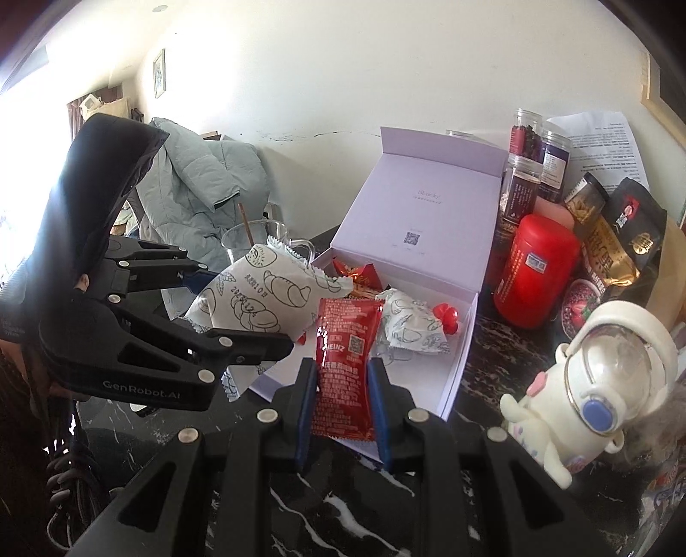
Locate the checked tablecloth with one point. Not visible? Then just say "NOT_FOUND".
NOT_FOUND
